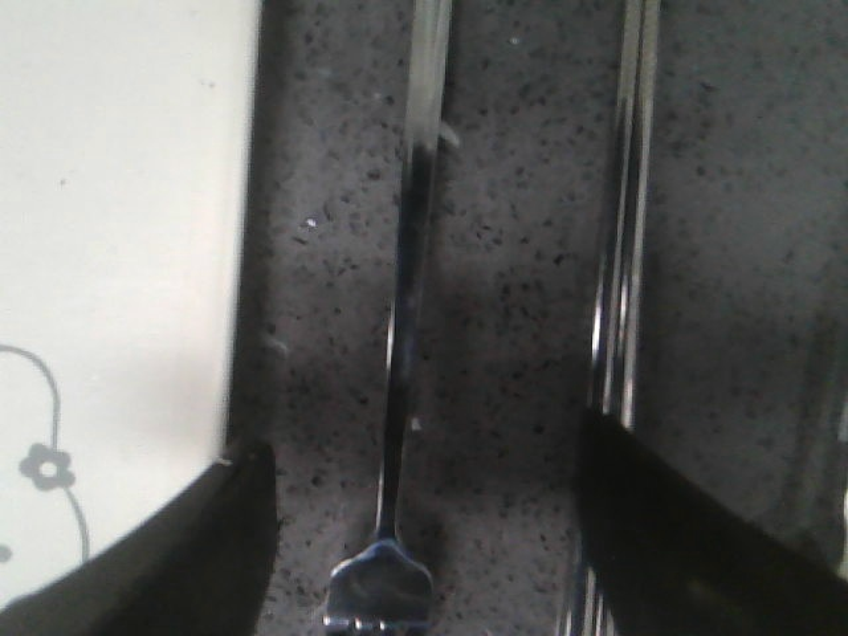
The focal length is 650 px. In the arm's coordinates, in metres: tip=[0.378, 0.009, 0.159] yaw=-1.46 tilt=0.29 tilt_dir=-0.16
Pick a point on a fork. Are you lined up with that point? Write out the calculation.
Fork: pixel (404, 333)
Going straight down, the gripper lands at: (420, 420)
Offset right in the image ≈ -0.004 m
Offset up in the image ≈ 0.022 m
Image right, in the arm's axes = (cos(yaw), sin(yaw)) = (cos(-1.46), sin(-1.46)) = (0.111, -0.994)
Image up, in the arm's axes = (-sin(yaw), cos(yaw)) = (0.994, 0.111)
Move = offset right * image right + offset up * image up = -0.004 * (0.111, -0.994) + 0.022 * (0.994, 0.111) = (0.021, 0.006) m
Goal = tip + move = (0.378, 0.009) + (0.021, 0.006) = (0.399, 0.015) m
Length of the move = sqrt(0.021^2 + 0.006^2) = 0.022 m
Lined up (within 0.02 m)? 0.022 >= 0.02, so no
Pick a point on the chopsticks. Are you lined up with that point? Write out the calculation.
Chopsticks: pixel (624, 239)
Going straight down, the gripper lands at: (420, 420)
Offset right in the image ≈ 0.049 m
Offset up in the image ≈ 0.043 m
Image right, in the arm's axes = (cos(yaw), sin(yaw)) = (cos(-1.46), sin(-1.46)) = (0.111, -0.994)
Image up, in the arm's axes = (-sin(yaw), cos(yaw)) = (0.994, 0.111)
Move = offset right * image right + offset up * image up = 0.049 * (0.111, -0.994) + 0.043 * (0.994, 0.111) = (0.048, -0.044) m
Goal = tip + move = (0.378, 0.009) + (0.048, -0.044) = (0.426, -0.035) m
Length of the move = sqrt(0.048^2 + (-0.044)^2) = 0.065 m
Lined up (within 0.02 m)? 0.065 >= 0.02, so no
